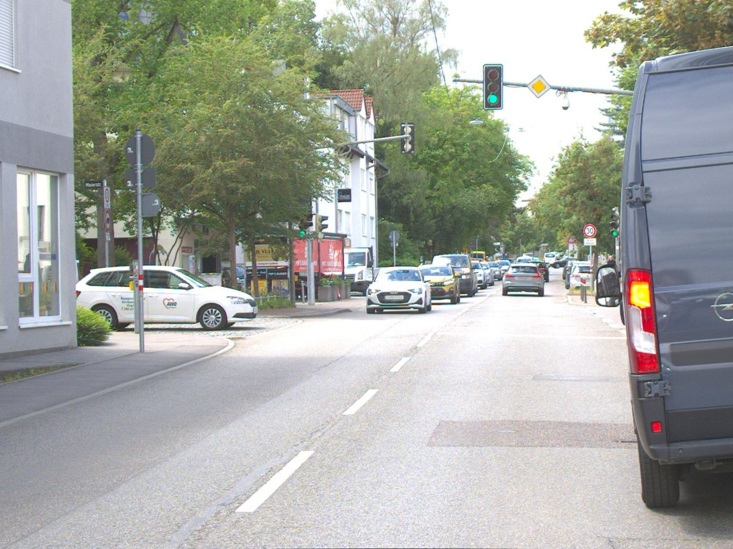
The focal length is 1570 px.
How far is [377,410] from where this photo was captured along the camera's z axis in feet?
54.5

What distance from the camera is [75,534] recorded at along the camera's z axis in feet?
30.8

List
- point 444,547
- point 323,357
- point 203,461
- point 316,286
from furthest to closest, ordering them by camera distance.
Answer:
1. point 316,286
2. point 323,357
3. point 203,461
4. point 444,547

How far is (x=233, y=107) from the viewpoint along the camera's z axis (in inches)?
1790

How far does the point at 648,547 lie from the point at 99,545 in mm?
3055

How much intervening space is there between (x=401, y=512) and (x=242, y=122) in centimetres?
3474

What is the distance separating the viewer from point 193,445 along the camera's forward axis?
45.5 ft

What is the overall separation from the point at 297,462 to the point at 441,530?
3.21 meters

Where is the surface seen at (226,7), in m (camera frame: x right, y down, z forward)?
(-4.51, -8.54, 50.46)

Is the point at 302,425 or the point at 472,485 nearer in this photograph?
the point at 472,485

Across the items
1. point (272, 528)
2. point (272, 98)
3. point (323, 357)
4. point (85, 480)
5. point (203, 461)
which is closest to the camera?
point (272, 528)

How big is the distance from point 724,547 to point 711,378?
0.93m

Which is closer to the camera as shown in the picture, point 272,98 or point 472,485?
point 472,485

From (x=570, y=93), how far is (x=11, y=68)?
49.5 feet

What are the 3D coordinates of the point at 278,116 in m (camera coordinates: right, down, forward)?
(-2.46, -4.41, 43.98)

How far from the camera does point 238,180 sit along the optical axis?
4373cm

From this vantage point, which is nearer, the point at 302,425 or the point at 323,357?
the point at 302,425

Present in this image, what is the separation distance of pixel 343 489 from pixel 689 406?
3.02 m

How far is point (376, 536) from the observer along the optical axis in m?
8.99

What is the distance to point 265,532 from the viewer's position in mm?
9018

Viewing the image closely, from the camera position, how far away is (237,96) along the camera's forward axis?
4586 cm

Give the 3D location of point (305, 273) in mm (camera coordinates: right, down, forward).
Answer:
(-2304, -28, 59188)

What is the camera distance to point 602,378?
2155 cm
